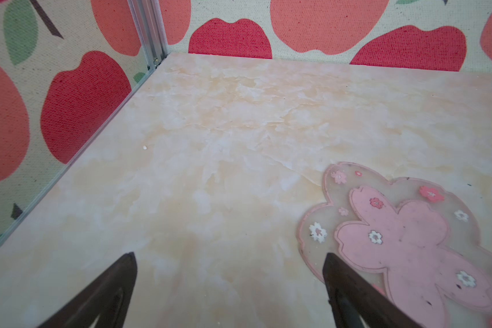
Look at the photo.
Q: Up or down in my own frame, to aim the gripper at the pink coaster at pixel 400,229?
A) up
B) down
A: B)
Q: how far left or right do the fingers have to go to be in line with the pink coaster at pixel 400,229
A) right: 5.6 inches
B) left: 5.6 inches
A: A)
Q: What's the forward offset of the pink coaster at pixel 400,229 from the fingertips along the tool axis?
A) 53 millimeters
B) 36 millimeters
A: A)
